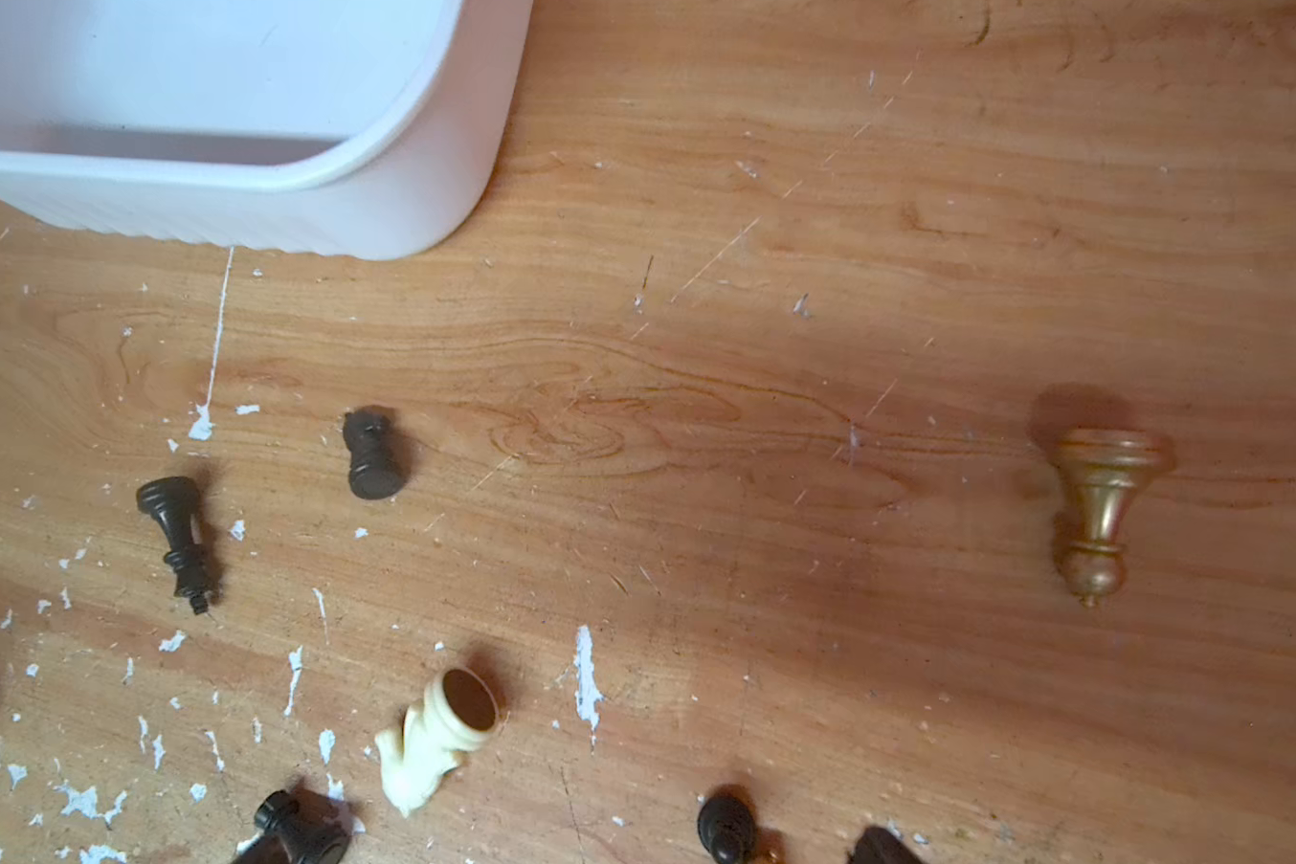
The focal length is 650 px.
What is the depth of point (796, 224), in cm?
21.0
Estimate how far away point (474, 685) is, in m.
0.20
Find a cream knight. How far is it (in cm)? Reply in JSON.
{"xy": [435, 742], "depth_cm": 19.0}
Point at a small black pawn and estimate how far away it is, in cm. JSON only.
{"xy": [724, 827], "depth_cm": 17.6}
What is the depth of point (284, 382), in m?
0.25
